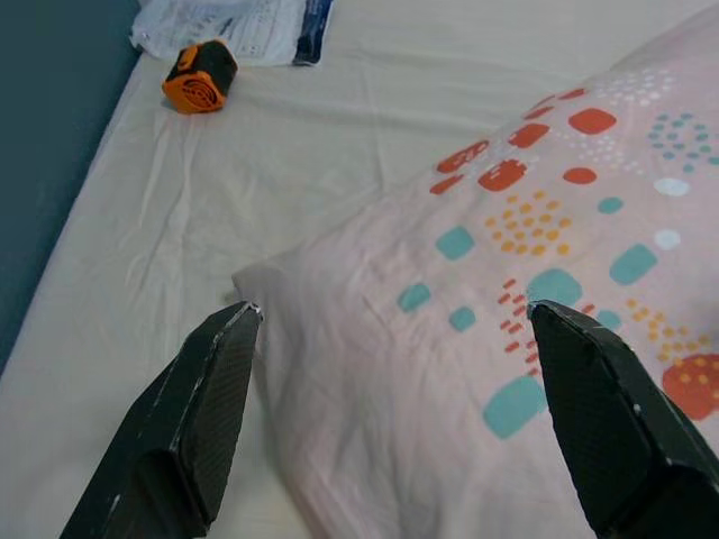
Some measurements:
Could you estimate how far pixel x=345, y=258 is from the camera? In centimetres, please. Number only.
33.1
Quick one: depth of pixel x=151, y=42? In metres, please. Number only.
0.709
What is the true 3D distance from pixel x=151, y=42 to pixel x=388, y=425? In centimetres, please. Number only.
71.3
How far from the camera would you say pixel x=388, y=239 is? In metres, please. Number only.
0.332
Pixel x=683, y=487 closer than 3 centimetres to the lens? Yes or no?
No.
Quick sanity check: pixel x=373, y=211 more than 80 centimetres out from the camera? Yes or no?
No.
